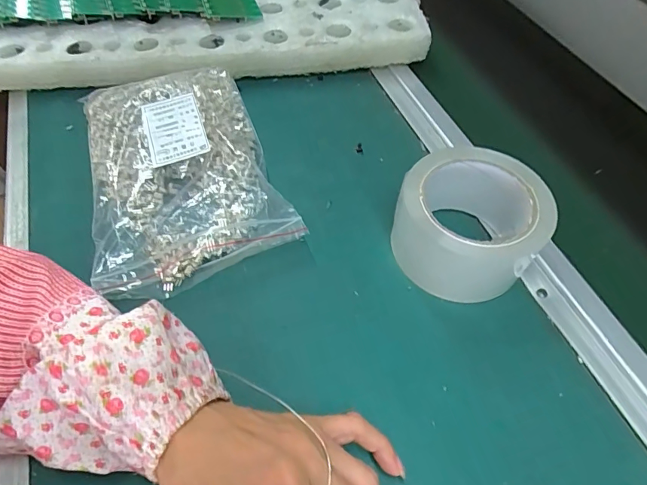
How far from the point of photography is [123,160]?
0.393m

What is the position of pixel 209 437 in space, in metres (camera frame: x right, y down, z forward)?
(-0.058, 0.097, 0.217)

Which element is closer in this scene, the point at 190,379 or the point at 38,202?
the point at 190,379

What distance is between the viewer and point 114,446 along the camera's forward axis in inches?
8.72

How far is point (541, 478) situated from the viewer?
10.85 inches

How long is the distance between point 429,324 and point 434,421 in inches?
2.70

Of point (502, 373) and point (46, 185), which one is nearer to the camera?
point (502, 373)

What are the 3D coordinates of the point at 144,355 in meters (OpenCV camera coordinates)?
(-0.096, 0.060, 0.230)

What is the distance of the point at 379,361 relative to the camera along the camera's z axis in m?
0.313

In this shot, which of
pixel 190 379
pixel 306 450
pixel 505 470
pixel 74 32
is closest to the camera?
pixel 306 450

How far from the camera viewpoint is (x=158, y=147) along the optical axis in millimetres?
373

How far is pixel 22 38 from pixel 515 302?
55.9cm

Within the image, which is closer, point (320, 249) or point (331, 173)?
point (320, 249)

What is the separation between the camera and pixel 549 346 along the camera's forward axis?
1.081 feet

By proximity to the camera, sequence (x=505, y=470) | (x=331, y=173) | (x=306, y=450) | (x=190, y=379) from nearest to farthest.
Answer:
(x=306, y=450) → (x=190, y=379) → (x=505, y=470) → (x=331, y=173)

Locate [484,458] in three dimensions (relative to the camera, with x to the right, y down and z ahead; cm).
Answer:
(9.9, 13.3, 27.9)

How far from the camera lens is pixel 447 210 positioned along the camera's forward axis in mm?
395

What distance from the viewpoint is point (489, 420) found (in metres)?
0.293

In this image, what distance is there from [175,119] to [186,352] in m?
0.231

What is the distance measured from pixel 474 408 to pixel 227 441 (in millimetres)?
169

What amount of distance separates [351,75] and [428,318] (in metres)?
0.307

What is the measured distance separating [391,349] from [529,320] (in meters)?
0.110

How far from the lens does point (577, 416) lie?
300 mm
